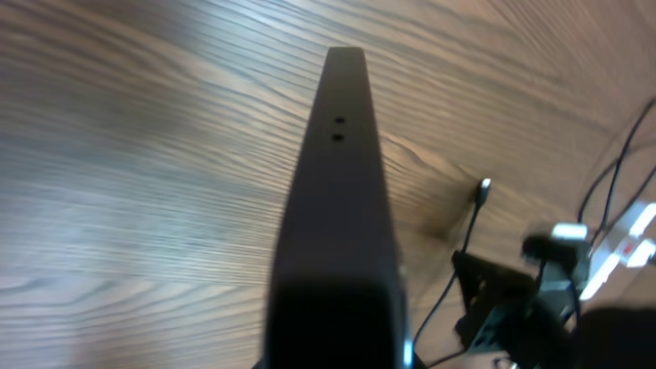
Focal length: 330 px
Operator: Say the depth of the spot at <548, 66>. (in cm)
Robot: 32 cm
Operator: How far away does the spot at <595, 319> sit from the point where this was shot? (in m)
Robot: 0.21 m
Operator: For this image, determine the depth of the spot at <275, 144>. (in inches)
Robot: 9 in
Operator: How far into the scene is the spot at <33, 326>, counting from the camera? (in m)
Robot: 0.22 m
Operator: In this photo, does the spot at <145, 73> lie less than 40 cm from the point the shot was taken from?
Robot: yes
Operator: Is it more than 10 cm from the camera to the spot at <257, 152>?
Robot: yes
